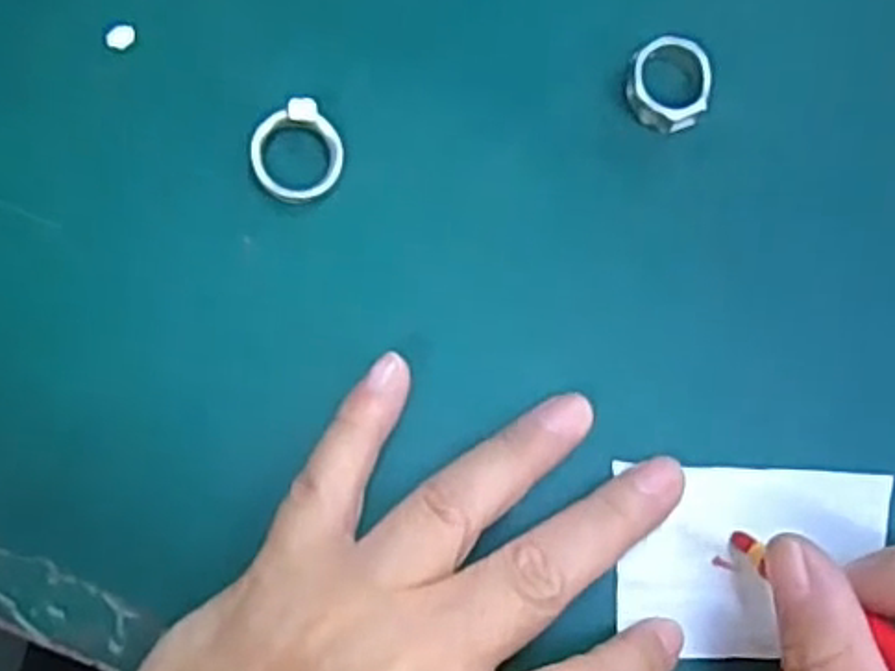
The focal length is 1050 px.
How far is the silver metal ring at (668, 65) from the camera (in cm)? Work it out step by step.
Opposite edges: (667, 34), (667, 135)
Physical size ≈ 2.6 cm
Apparent size = 135 − 34 = 101 px
Distance = focal length × physical size / apparent size = 1050 × 2.6 / 101 = 27.0 cm
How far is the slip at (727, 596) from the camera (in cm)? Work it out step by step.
Opposite edges: (630, 551), (881, 549)
Physical size ≈ 6.5 cm
Apparent size = √((881 − 630)² + (551 − 549)²) = 251 px
Distance = focal length × physical size / apparent size = 1050 × 6.5 / 251 = 27.2 cm
